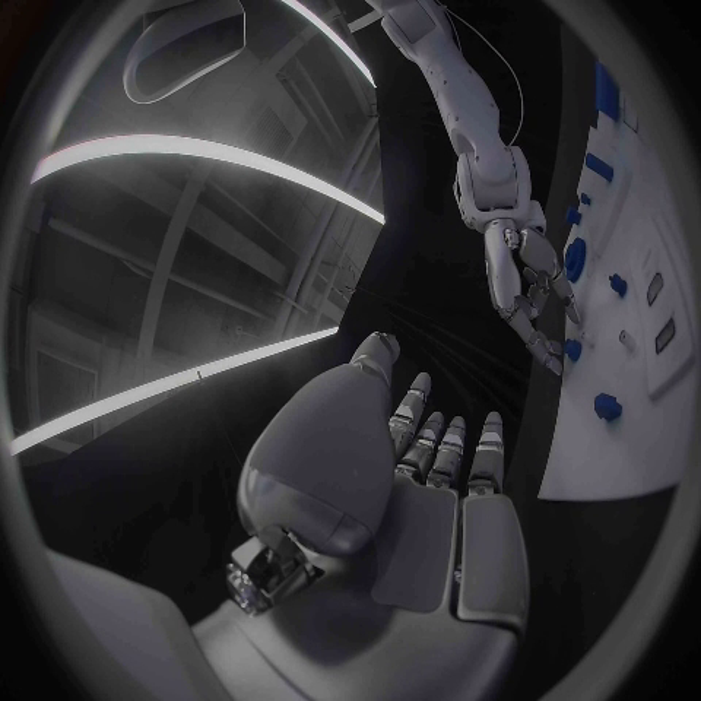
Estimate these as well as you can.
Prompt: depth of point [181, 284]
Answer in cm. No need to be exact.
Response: The camera sees point [181, 284] at a depth of 148 cm.

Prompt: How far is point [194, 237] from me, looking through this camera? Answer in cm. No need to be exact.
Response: Along the camera's viewing axis, point [194, 237] is 142 cm out.

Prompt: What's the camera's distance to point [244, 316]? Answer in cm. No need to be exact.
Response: The distance between the lens and point [244, 316] is 209 cm.

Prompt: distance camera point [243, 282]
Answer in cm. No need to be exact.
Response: The distance from the camera to point [243, 282] is 193 cm.

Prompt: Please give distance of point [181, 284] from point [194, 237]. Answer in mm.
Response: The distance from point [181, 284] to point [194, 237] is 394 mm.

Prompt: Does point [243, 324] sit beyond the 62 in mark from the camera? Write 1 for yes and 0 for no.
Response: 1

